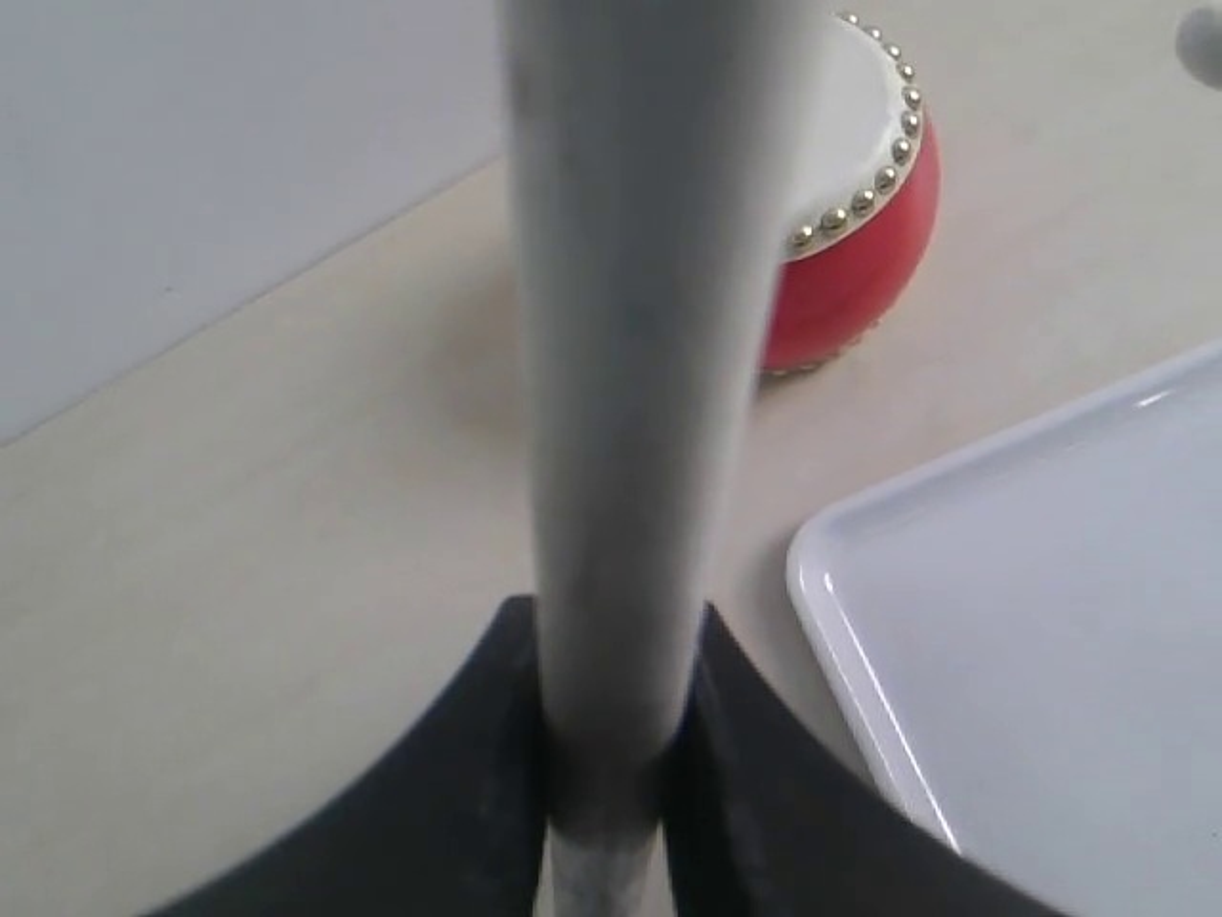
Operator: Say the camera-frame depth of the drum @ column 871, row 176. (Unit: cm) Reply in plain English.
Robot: Around 33.4 centimetres.
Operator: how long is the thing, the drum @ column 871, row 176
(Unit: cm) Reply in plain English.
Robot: I'd guess 12.0 centimetres.
